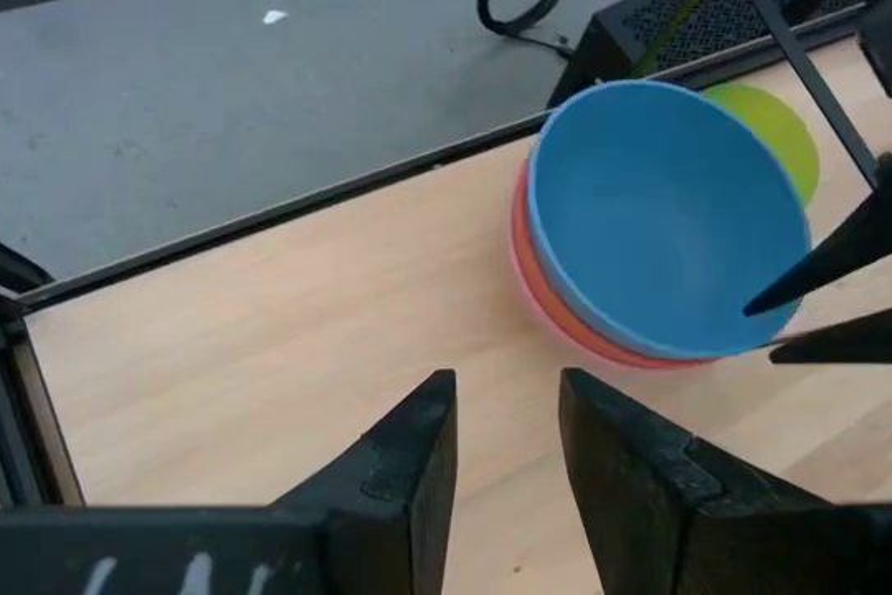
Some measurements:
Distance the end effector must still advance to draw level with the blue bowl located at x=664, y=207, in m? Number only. 0.220
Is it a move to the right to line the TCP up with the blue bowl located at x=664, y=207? Yes.
